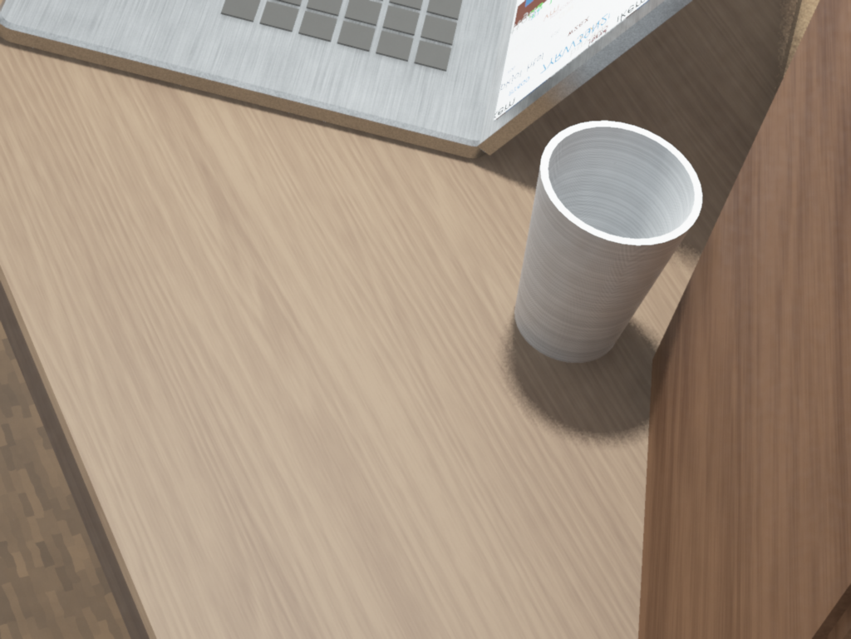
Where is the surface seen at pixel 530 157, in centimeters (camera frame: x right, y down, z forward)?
(5.0, -7.7, 88.9)

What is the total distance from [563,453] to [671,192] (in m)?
0.118

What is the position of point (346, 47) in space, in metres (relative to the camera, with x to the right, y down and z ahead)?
(-0.038, -0.130, 0.894)

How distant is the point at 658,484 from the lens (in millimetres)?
756

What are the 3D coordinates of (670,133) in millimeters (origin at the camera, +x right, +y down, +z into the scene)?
(120, -91, 918)

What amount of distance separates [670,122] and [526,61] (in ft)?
0.296

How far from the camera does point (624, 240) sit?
73.9 cm

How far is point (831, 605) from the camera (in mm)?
506

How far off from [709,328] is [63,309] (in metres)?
0.267

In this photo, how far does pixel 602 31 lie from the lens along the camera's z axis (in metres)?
0.824

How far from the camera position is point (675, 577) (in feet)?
2.275

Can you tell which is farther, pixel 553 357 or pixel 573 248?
pixel 553 357

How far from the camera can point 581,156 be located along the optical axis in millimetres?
787

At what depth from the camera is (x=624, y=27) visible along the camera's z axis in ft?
2.651

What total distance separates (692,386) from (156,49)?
30.7 cm

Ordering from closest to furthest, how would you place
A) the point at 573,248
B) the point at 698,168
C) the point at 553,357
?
1. the point at 573,248
2. the point at 553,357
3. the point at 698,168

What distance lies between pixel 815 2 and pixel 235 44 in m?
0.311

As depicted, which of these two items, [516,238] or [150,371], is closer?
[150,371]

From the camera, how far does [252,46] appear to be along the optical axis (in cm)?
88.3

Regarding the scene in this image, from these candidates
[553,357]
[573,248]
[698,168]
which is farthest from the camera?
[698,168]

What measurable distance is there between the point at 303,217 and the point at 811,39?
0.264m

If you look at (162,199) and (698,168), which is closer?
(162,199)

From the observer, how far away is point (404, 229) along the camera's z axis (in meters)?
0.845
